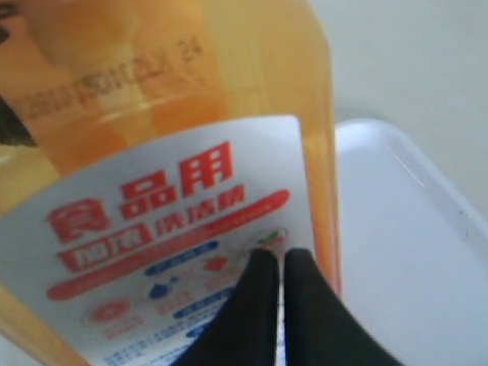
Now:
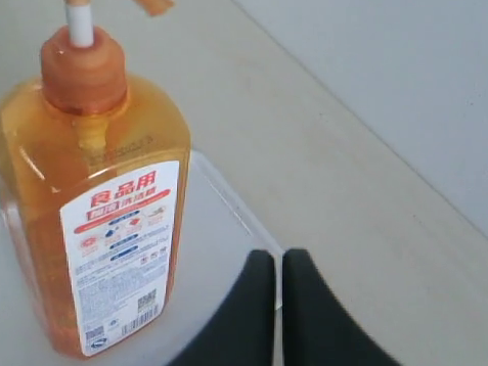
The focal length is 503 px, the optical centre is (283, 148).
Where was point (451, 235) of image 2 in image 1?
out of view
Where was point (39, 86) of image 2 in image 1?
out of view
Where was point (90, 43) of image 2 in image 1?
out of view
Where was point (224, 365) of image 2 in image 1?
on the gripper
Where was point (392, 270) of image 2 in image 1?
out of view
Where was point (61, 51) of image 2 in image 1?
out of view
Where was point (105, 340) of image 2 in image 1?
out of view
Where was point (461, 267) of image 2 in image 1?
out of view
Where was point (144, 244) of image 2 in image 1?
hidden
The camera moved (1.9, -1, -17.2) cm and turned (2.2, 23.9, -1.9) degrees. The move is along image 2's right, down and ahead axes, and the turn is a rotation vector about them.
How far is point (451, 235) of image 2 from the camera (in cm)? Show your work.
In image 1: out of view, so can't triangulate
Estimated depth ≈ 52.4 cm
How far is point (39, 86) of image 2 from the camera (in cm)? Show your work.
In image 1: out of view, so can't triangulate
Estimated depth ≈ 24.1 cm
